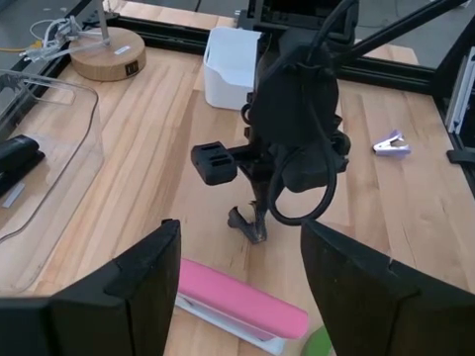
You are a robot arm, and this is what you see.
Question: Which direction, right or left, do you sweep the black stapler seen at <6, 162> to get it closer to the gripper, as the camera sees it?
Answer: right

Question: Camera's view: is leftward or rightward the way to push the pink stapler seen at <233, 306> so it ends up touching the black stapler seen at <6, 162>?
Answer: leftward

